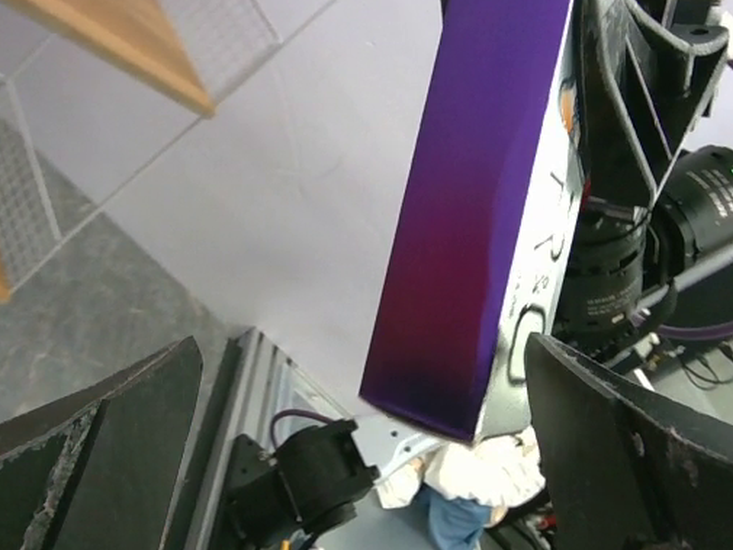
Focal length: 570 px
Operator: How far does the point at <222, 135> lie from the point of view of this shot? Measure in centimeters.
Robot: That's 67.9 cm.
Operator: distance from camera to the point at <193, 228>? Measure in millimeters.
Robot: About 729 mm from the camera.
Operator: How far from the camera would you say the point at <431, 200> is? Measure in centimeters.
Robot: Roughly 15.6 cm.
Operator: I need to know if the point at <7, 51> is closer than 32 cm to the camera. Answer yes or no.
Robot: No
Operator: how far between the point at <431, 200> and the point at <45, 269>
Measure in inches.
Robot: 20.1 in
